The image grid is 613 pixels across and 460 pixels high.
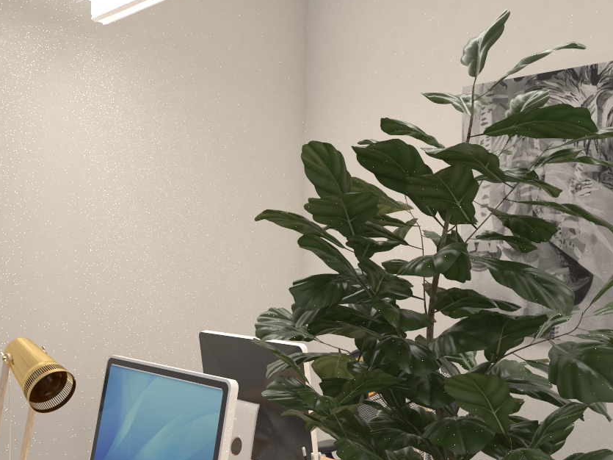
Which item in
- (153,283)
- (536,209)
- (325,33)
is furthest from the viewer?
(325,33)

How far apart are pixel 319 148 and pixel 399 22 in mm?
2968

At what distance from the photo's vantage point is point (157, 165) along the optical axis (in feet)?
10.3

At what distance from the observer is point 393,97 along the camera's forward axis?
351 cm

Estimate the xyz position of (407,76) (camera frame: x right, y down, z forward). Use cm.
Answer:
(53, -82, 346)

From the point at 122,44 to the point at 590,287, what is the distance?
234cm

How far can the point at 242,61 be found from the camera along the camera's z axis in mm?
3568

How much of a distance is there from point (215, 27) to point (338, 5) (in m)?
0.80

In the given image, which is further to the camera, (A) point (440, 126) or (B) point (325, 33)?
(B) point (325, 33)

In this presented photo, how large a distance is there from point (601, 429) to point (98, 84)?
2644 mm

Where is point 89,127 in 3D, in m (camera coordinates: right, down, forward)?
(-0.96, -0.45, 2.88)

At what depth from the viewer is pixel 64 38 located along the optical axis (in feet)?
9.18

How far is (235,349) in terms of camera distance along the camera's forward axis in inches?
83.2

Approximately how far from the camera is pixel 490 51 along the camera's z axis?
3.15 m

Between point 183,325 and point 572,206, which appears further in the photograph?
point 183,325

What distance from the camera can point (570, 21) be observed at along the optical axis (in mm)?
2892

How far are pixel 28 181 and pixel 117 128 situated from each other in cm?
49

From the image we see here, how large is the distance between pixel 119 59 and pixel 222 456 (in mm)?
2178

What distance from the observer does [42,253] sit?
8.90 ft

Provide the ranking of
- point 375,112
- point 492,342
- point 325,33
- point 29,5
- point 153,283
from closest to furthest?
point 492,342 → point 29,5 → point 153,283 → point 375,112 → point 325,33

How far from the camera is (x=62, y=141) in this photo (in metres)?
2.78

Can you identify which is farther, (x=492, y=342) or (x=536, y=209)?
(x=536, y=209)

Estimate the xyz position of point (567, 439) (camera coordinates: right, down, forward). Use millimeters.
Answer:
(1137, 912, 2829)
